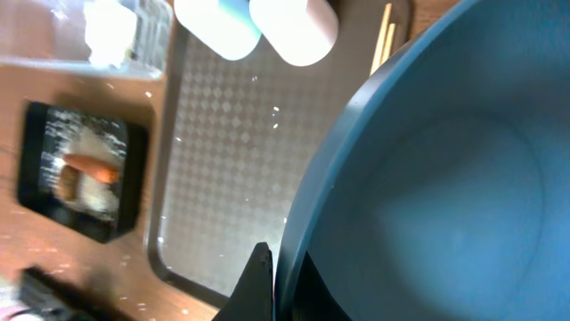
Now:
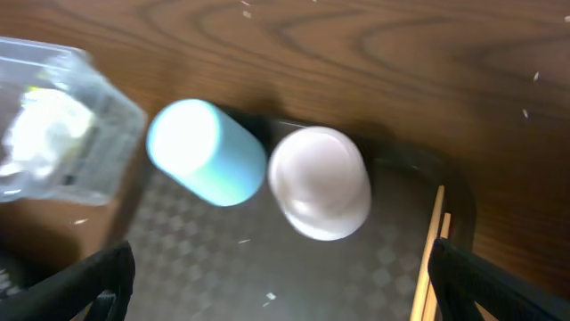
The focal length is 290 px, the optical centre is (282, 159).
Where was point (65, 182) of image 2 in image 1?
[131, 57]
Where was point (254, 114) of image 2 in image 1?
out of view
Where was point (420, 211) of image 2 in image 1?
[375, 28]
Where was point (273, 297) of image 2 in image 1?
[278, 110]
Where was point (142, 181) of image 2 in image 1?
[180, 56]
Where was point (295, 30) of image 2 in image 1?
out of view
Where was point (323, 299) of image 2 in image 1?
[310, 104]
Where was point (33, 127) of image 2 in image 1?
[101, 30]
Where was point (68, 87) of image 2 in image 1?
out of view
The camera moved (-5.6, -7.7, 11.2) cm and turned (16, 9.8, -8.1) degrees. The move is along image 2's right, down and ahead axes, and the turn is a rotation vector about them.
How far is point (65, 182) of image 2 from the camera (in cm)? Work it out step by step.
Same point in image 1: (131, 57)
Lens distortion: small
Corrected for the turn = (131, 57) rotated by (-16, -9.8, 8.1) degrees = (86, 112)
Disparity in y = 112 - 182 = -70 px
Pixels from centre = 112 - 159 = -47 px
Depth = (focal length * move down - pixels from centre * move ahead) / disparity = (290 * (-7.7) - (-47) * 11.2) / (-70) = (-2233 - (-526.4)) / (-70) = -1706.6 / (-70) = 24.4 cm
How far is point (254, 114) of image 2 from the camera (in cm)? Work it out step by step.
Same point in image 1: out of view, so can't triangulate
Depth ≈ 29.4 cm
